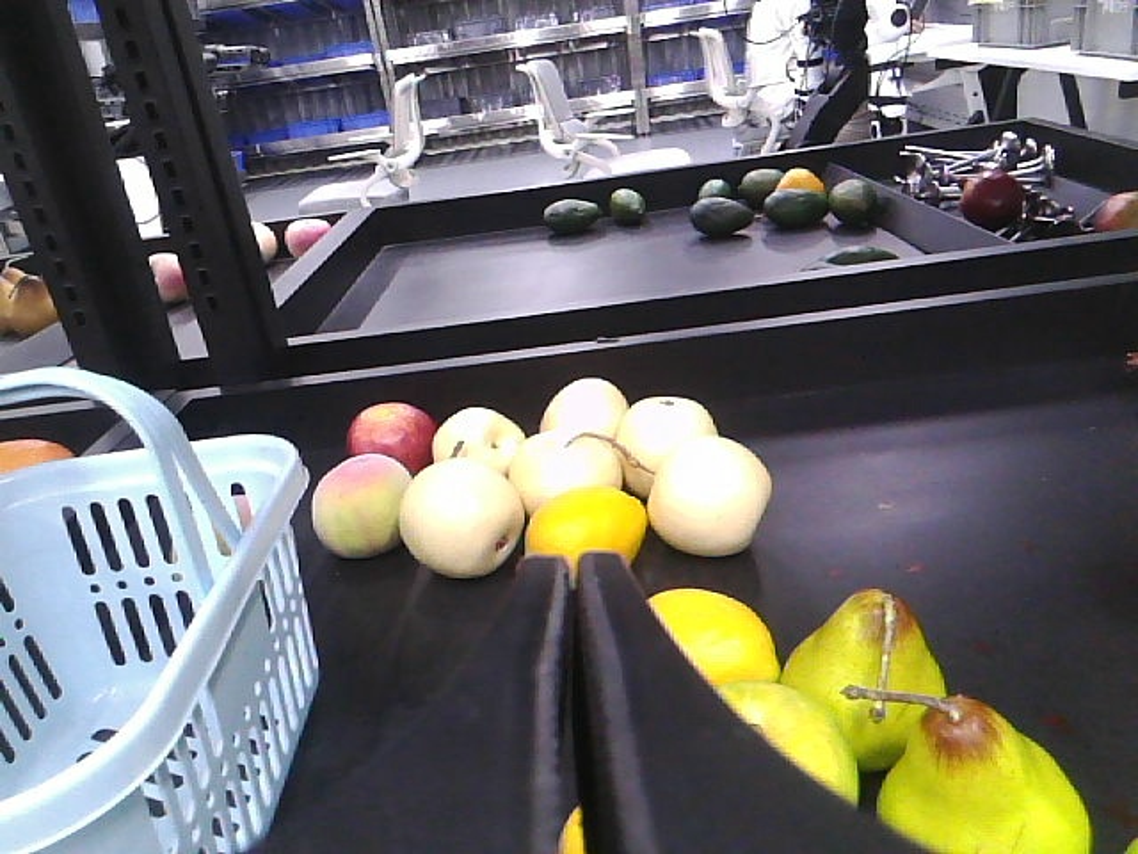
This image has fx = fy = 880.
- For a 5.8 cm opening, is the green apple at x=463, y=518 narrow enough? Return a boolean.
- False
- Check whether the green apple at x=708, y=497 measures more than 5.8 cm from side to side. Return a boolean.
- True
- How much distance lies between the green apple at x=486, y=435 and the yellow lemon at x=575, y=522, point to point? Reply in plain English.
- They're about 14.8 cm apart.
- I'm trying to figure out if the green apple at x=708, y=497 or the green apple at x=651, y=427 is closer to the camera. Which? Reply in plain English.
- The green apple at x=708, y=497, I think.
